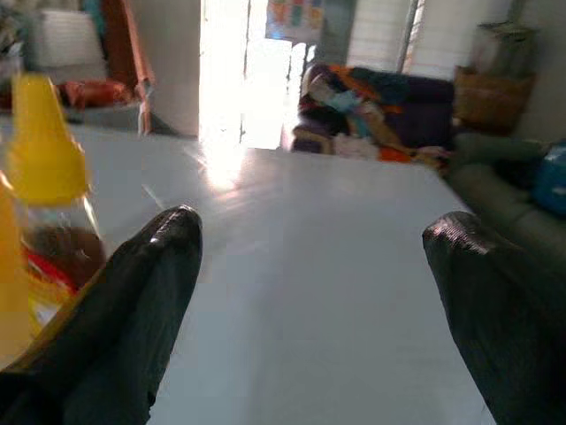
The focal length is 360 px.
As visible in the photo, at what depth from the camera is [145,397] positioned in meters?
0.068

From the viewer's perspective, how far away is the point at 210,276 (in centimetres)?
29.5

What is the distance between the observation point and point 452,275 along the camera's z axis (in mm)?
86

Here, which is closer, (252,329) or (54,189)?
(54,189)

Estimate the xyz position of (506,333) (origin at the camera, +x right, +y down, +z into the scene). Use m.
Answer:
(0.043, 0.024, 0.068)

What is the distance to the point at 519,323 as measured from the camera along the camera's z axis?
65mm

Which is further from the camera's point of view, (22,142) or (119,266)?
(22,142)

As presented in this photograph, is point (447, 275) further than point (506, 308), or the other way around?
point (447, 275)

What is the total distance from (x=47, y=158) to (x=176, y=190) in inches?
12.32

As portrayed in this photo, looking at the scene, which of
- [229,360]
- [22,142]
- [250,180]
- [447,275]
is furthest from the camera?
[250,180]

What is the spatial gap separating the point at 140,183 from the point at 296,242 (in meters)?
0.225

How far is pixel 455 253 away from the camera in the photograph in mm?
85

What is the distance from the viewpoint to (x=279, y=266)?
12.69 inches

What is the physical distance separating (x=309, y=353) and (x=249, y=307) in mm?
58

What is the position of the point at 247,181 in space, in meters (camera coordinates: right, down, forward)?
(-0.047, -0.038, 0.501)

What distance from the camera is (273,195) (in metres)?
0.467

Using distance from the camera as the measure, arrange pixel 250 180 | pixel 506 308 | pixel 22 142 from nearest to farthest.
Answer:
1. pixel 506 308
2. pixel 22 142
3. pixel 250 180

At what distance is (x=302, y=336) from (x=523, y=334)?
19.5 centimetres

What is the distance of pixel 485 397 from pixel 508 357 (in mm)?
15

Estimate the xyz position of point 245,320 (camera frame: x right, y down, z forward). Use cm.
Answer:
(-2.5, 7.9, 25.4)

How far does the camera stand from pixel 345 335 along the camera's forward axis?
25.2 centimetres

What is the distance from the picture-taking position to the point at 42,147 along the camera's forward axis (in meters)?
0.137

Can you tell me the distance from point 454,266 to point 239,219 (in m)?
0.324
